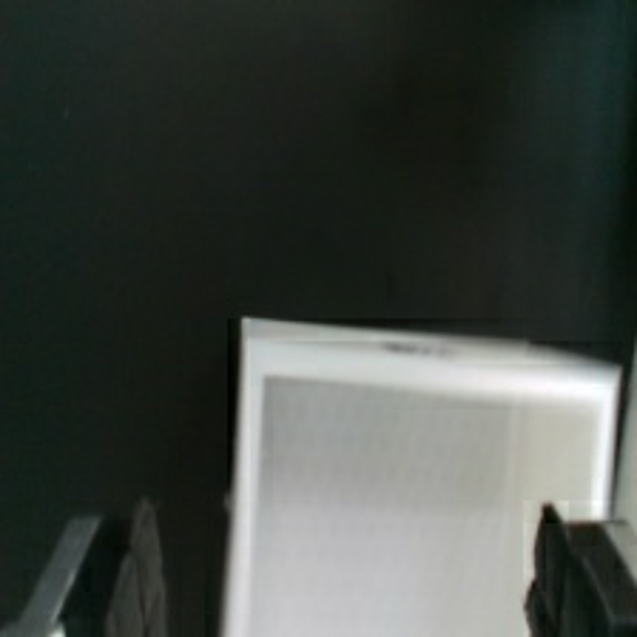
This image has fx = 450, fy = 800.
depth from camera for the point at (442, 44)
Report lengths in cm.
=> 15.0cm from the camera.
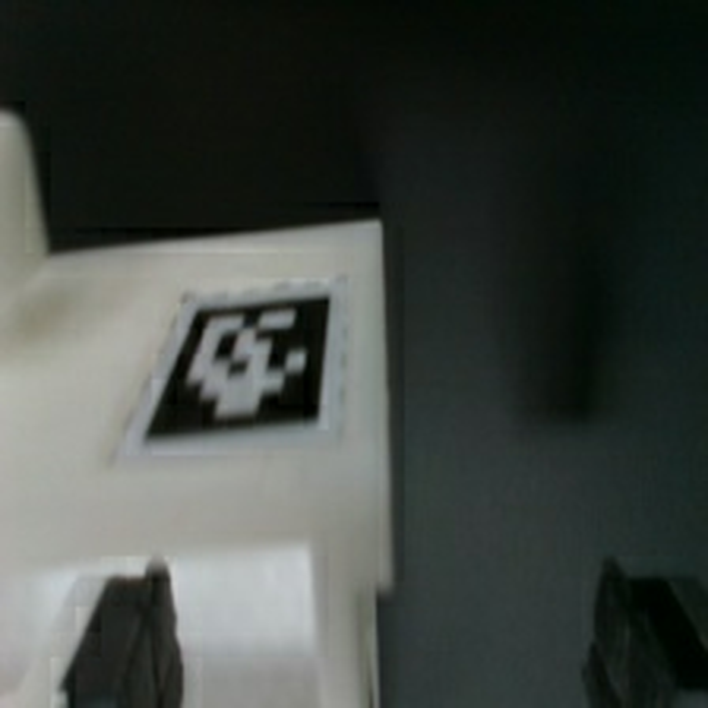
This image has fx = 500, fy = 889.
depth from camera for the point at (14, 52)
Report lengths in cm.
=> 10.1cm from the camera.
